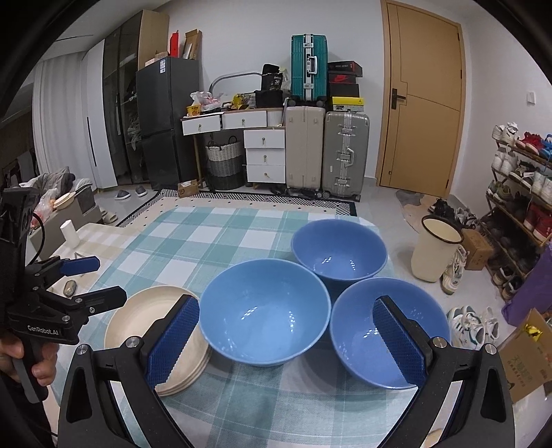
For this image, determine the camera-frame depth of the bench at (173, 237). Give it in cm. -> About 55.1 centimeters.
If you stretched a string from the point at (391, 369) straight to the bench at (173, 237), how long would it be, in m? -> About 0.610 meters.
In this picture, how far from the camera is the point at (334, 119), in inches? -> About 58.6 inches.
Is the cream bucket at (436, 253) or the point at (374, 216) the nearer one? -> The cream bucket at (436, 253).
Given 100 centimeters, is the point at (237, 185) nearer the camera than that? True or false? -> False.
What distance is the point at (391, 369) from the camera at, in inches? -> About 9.7 inches.
